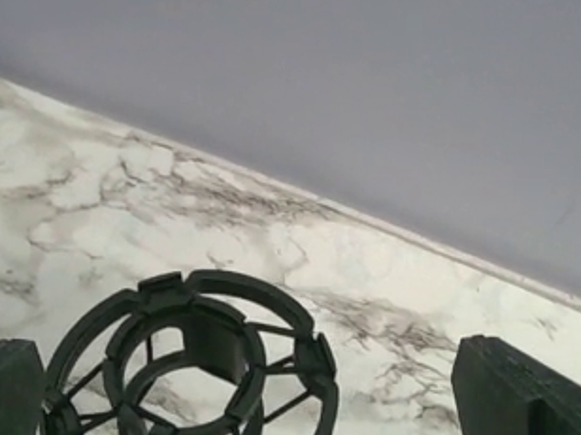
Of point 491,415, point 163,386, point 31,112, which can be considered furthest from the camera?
point 31,112

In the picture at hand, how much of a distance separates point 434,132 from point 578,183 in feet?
0.312

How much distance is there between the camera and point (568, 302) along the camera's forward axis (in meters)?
0.524

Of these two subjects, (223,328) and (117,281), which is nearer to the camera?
(223,328)

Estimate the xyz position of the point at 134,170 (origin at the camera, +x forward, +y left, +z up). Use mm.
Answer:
(567, 119, 36)

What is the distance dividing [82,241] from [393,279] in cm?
22.0

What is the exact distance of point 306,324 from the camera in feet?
0.854

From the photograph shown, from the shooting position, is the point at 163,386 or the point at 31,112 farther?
the point at 31,112

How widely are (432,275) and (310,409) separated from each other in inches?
5.49

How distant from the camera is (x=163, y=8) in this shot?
0.519 meters

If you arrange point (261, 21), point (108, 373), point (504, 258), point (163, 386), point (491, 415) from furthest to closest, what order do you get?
point (504, 258)
point (261, 21)
point (163, 386)
point (108, 373)
point (491, 415)

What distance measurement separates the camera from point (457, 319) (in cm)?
50.2

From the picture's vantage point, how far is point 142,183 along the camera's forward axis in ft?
1.832

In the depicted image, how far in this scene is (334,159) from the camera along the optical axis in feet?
1.789

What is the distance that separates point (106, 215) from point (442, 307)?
9.72 inches

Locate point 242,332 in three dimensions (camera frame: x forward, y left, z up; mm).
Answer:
(241, 16, -38)

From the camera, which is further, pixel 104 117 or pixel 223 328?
pixel 104 117

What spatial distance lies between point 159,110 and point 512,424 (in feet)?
1.668

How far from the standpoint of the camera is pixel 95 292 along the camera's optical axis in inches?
19.28

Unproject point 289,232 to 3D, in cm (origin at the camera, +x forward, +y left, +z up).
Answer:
(54.0, 0.1, -1.1)

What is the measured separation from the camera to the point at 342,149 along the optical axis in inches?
21.08

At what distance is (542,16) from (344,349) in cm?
23.0

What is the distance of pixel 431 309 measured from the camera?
1.657ft
